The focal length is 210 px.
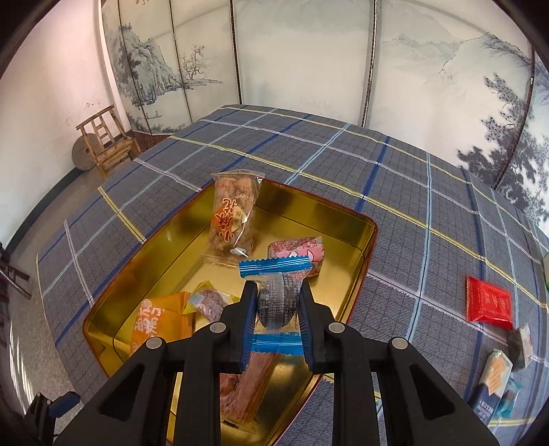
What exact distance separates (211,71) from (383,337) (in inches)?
42.09

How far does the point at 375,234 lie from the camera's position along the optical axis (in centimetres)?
16.9

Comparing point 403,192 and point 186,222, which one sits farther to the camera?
point 403,192

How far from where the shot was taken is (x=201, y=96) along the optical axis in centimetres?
87.8

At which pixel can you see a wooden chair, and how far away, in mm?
(108, 141), 1378 mm

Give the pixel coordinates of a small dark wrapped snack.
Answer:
(520, 347)

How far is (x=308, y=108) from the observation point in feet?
2.067

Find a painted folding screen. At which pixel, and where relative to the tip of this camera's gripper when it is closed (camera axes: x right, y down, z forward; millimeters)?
(302, 55), offset (84, -600, 363)

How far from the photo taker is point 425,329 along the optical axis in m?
0.154

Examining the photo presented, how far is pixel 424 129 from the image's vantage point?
0.454m

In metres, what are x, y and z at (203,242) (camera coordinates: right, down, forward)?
(-0.083, 0.011, 0.232)

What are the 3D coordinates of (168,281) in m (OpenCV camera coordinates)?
(-0.112, 0.052, 0.199)

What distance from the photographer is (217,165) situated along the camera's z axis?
1.102 ft

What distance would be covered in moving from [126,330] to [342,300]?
0.724 feet

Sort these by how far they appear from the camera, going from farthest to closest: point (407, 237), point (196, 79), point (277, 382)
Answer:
point (196, 79) → point (407, 237) → point (277, 382)

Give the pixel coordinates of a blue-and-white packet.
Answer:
[492,384]

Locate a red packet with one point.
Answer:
(489, 304)

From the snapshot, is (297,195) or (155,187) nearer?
(297,195)

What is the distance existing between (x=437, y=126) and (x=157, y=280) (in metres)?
0.728

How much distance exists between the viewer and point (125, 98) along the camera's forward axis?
115.9 centimetres

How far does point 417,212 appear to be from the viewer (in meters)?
0.254

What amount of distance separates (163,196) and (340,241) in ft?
0.853
